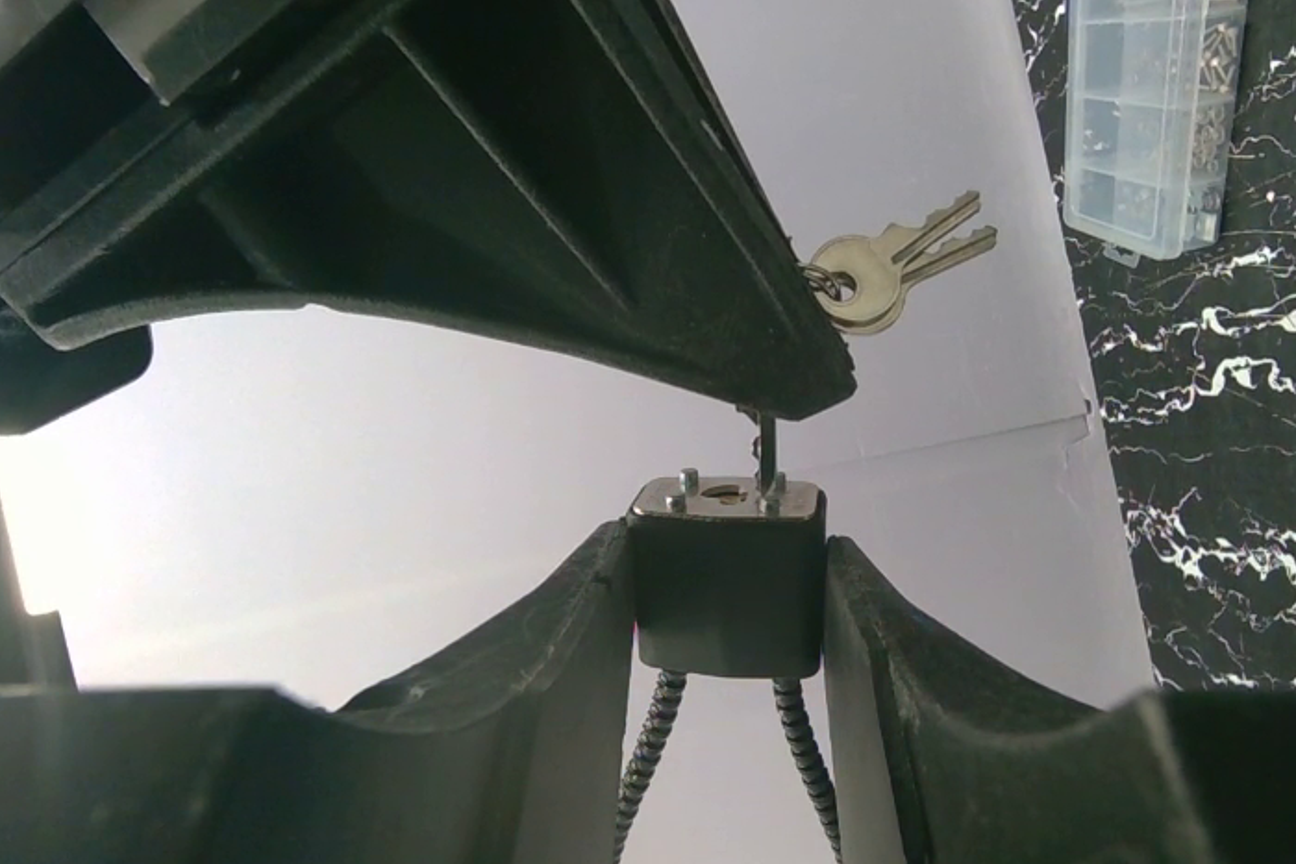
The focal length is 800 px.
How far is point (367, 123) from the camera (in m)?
0.107
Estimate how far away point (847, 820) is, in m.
0.103
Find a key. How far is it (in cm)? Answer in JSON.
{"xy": [884, 263], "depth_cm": 12.7}
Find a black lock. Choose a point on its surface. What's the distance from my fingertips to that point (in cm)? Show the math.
Where the fingertips would meet: at (728, 543), depth ≈ 14.9 cm
Black lock: at (724, 541), depth ≈ 12.9 cm
Ahead = object depth − fingertip depth = 12.9 − 14.9 = -2.0 cm
Right of the fingertips ≈ 0.0 cm
Down from the fingertips ≈ -0.3 cm
Straight-line distance = √(ahead² + right² + down²) = √((-2.0)² + 0.0² + (-0.3)²) = 2.0 cm
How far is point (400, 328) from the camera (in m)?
0.719
